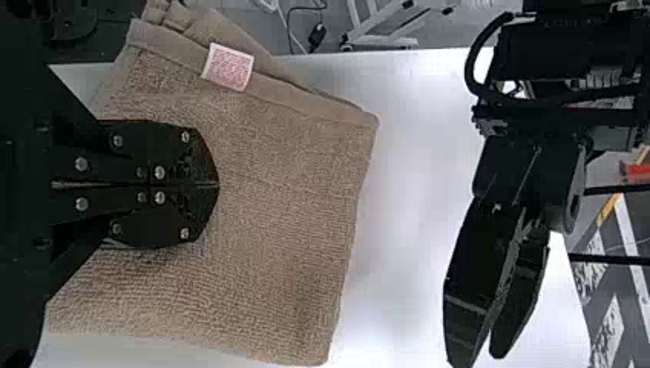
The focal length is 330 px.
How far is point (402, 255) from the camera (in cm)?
33.4
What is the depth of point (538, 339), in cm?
49.3
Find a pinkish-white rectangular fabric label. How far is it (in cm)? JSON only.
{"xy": [229, 68], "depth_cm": 22.6}
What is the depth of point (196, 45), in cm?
21.8
